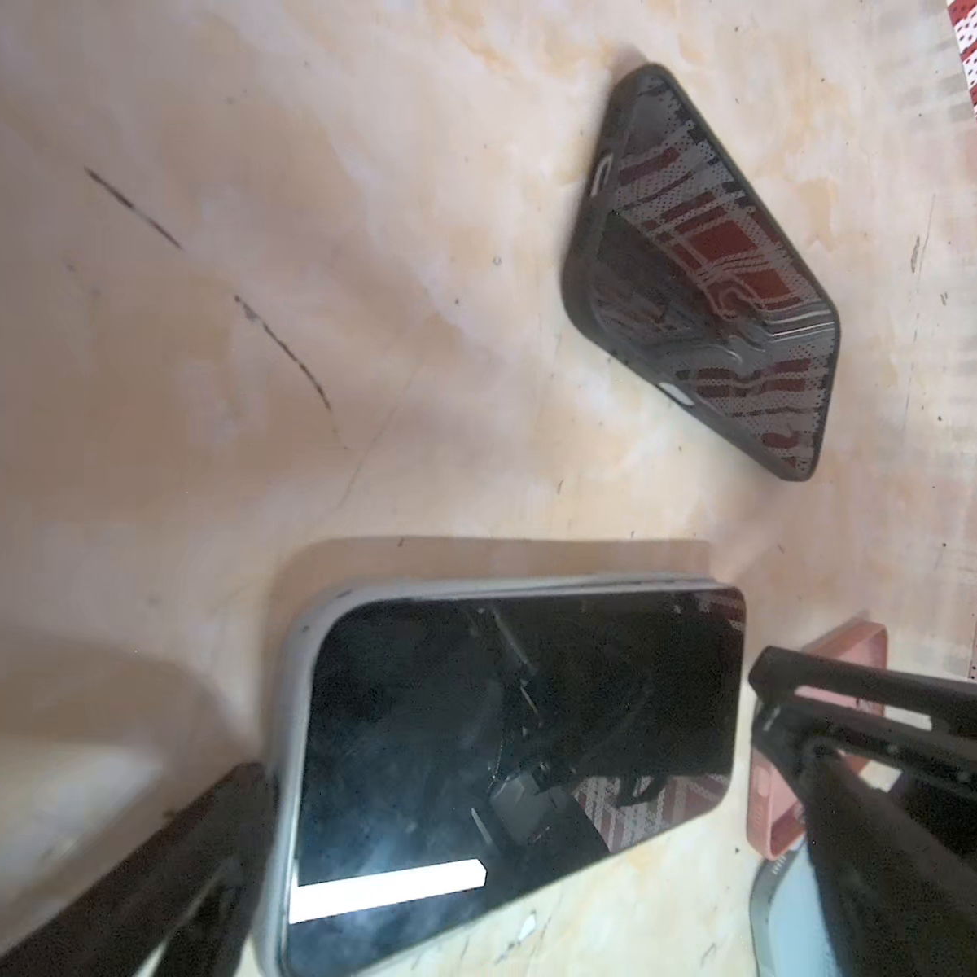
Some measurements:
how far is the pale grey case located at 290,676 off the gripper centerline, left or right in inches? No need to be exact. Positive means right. -2
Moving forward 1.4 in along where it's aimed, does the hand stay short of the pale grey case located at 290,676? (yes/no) no
